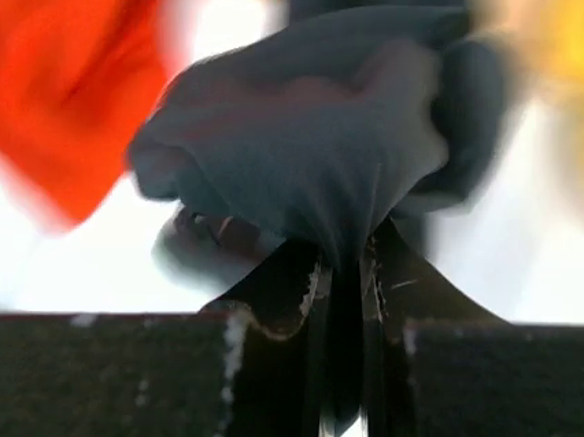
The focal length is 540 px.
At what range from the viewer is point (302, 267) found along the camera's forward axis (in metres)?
0.096

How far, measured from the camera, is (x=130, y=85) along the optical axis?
0.321m

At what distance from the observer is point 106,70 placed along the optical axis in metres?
0.322

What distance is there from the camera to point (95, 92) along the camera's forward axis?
12.78 inches
